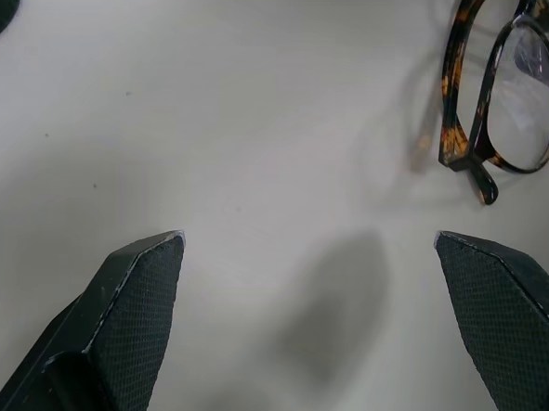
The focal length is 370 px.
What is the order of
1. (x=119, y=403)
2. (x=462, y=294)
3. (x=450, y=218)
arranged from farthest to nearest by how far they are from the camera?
(x=450, y=218)
(x=462, y=294)
(x=119, y=403)

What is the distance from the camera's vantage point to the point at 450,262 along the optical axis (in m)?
0.09

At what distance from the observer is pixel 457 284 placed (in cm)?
9.0

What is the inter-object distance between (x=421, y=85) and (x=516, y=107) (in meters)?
0.04

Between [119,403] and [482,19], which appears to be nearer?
[119,403]

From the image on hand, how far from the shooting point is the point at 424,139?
130mm

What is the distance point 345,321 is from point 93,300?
0.236 ft

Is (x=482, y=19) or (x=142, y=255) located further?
(x=482, y=19)

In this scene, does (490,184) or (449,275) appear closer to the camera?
(449,275)

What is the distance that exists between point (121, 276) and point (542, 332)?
0.07 m

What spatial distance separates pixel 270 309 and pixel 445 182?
7.3 centimetres

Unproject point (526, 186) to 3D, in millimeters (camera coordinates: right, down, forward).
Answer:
(87, -6, 126)

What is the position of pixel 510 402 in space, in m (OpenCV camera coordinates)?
(0.045, 0.038, 0.068)

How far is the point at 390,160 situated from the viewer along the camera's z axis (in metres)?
0.13

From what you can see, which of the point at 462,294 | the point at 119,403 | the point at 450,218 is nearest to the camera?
the point at 119,403

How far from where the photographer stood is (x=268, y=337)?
0.11 m

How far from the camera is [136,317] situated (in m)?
0.07

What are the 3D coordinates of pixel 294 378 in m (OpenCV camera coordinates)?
(0.006, 0.050, 0.104)

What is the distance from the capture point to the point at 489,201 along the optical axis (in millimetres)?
123

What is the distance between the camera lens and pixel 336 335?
10.8cm

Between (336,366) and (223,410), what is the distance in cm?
3.4

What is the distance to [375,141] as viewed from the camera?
129mm

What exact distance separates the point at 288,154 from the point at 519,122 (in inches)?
3.38
